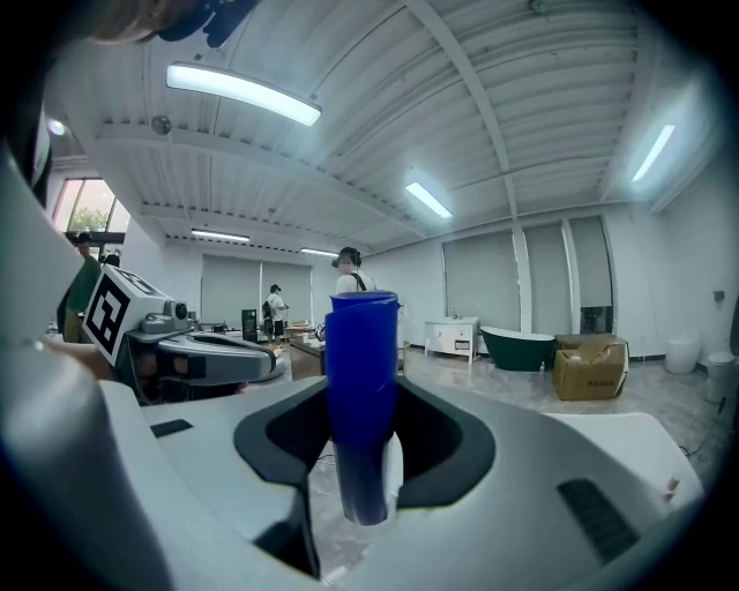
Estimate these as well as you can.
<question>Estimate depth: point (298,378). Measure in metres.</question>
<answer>1.98 m</answer>
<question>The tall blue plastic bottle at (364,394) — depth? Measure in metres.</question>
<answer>0.06 m</answer>
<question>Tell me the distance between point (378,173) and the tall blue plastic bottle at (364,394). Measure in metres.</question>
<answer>2.67 m</answer>
